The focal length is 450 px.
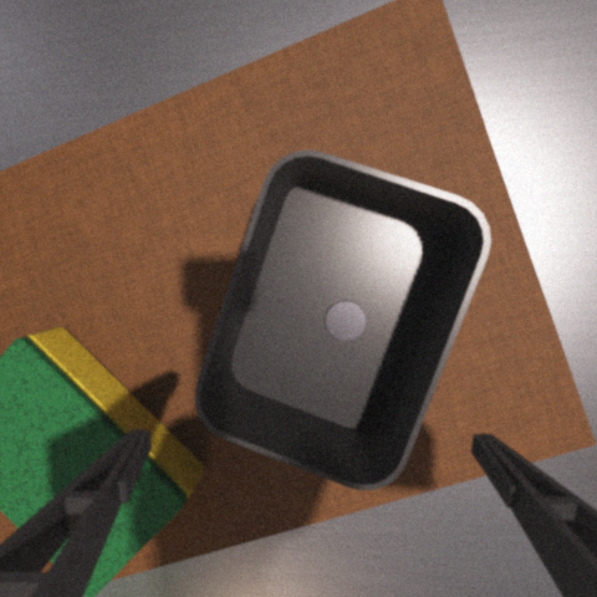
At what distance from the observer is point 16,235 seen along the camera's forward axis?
0.230 m

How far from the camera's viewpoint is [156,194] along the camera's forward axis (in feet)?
0.730

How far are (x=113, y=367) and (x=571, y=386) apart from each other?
225 mm

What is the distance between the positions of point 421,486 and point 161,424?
13.4 centimetres

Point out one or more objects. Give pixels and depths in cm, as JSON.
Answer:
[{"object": "sponge", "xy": [59, 435], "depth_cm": 20.2}, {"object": "coin", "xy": [346, 320], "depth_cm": 21.7}, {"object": "bin", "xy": [319, 264], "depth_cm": 21.7}]

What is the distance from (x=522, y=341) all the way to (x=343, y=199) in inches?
4.22

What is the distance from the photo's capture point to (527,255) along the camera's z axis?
212mm

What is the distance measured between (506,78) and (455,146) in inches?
1.44

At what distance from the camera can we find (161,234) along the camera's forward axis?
22.4 centimetres

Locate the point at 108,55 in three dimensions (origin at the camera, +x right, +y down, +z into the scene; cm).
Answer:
(-9.5, -12.2, 21.8)

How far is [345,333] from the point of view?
0.217 metres

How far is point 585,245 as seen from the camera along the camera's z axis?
21.0cm

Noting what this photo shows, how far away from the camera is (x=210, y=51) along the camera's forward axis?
214mm

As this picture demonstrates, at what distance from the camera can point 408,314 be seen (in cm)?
21.6

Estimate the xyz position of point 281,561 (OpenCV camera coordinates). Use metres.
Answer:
(-0.009, 0.136, 0.237)
